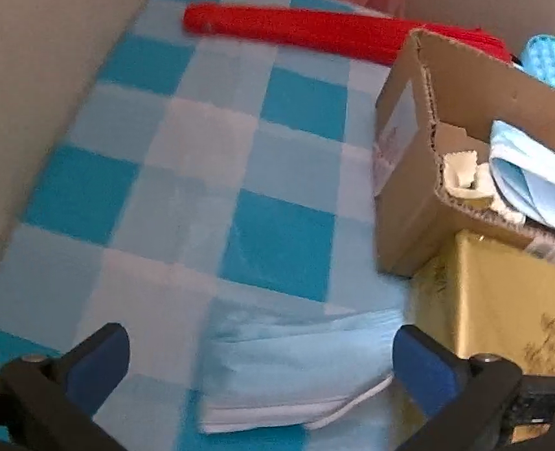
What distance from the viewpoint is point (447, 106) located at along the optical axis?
0.306 metres

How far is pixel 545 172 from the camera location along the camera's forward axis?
26.8 cm

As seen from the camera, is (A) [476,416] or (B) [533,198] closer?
(A) [476,416]

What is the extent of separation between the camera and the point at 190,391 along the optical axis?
199 millimetres

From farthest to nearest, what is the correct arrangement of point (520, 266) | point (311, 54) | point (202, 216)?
1. point (311, 54)
2. point (202, 216)
3. point (520, 266)

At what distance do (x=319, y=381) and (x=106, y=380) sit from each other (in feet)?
0.334

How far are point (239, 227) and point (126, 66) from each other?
0.143 meters

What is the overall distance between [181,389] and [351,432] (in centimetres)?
7.9

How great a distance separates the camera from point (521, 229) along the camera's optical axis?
0.660ft

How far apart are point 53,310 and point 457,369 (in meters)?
0.176

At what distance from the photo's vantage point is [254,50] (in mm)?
335

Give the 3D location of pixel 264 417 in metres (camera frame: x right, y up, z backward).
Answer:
(-0.005, -0.079, -0.188)

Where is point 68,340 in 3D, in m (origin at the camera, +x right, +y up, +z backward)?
(-0.093, -0.052, -0.198)

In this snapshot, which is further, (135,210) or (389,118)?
(389,118)

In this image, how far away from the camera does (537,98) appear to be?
11.35 inches

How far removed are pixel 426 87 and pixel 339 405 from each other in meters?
0.158

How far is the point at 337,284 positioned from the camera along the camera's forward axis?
0.244m

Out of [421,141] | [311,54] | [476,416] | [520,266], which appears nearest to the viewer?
[476,416]

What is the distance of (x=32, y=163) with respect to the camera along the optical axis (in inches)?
9.08

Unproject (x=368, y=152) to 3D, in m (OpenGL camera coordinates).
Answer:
(0.057, 0.046, -0.301)

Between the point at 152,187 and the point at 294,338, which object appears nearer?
the point at 294,338

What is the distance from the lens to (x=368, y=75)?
1.144 feet

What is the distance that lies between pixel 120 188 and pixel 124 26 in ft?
0.472
